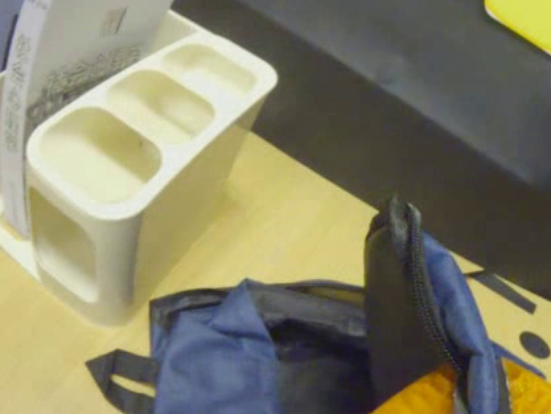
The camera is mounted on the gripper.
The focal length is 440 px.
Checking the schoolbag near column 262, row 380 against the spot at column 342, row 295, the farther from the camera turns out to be the spot at column 342, row 295.
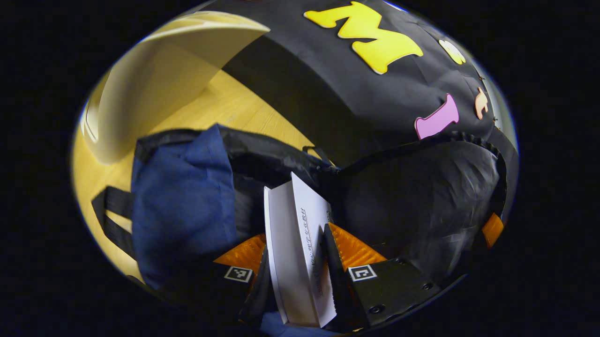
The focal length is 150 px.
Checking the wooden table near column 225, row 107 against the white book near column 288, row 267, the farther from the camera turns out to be the wooden table.
